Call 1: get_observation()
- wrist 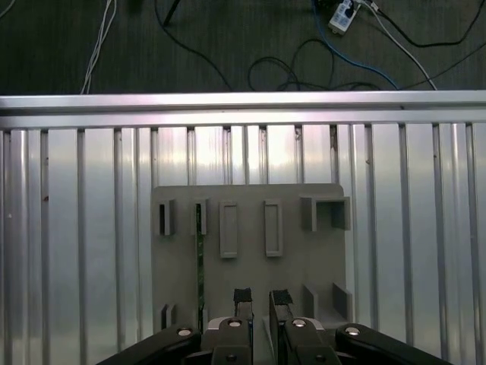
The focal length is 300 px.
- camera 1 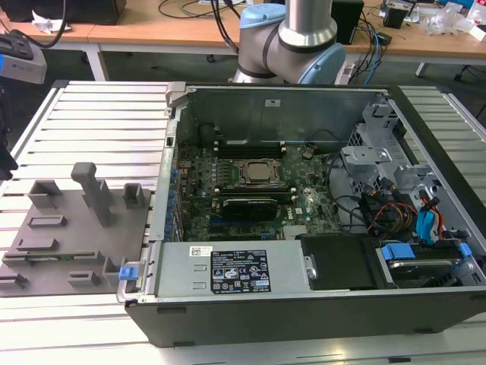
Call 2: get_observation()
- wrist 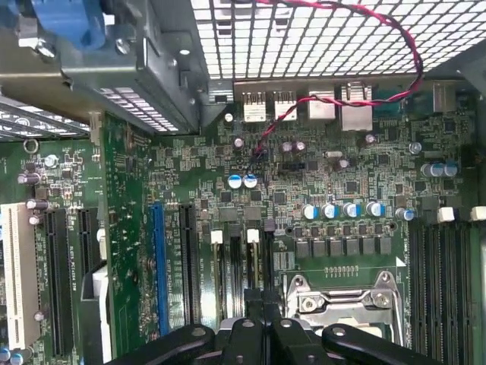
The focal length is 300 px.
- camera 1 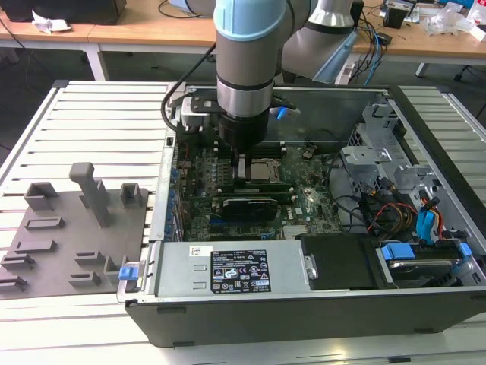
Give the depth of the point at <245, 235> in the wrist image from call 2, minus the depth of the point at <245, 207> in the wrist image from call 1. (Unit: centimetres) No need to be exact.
-14 centimetres

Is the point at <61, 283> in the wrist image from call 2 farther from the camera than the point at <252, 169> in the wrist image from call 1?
no

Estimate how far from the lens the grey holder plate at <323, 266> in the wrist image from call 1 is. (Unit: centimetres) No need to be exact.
approximately 32 centimetres

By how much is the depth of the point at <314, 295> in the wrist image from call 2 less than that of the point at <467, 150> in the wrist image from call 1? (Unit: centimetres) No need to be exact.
16 centimetres

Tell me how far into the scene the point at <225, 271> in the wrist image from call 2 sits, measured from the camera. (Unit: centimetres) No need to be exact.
approximately 19 centimetres

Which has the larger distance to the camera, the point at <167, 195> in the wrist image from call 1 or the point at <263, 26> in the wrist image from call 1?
the point at <263, 26> in the wrist image from call 1

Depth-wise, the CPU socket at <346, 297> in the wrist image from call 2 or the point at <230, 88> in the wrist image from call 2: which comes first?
the point at <230, 88> in the wrist image from call 2

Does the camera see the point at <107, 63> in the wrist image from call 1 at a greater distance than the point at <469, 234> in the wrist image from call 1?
yes

